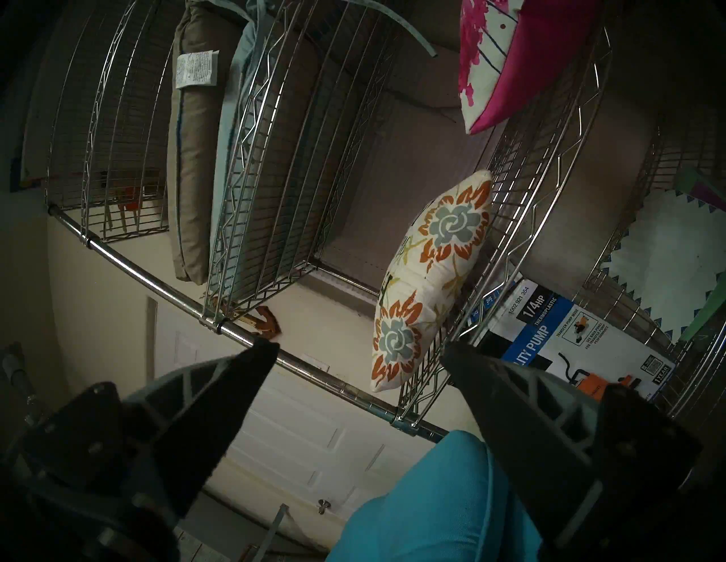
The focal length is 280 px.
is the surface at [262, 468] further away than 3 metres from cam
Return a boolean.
false
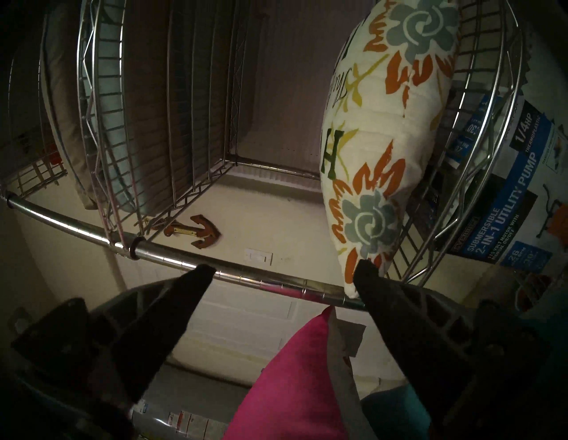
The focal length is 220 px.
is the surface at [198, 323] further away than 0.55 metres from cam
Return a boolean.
true
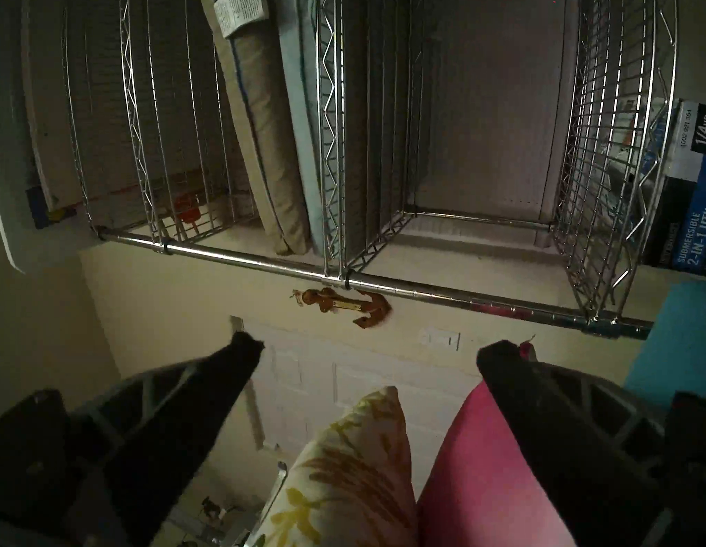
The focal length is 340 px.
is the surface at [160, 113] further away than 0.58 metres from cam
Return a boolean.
true
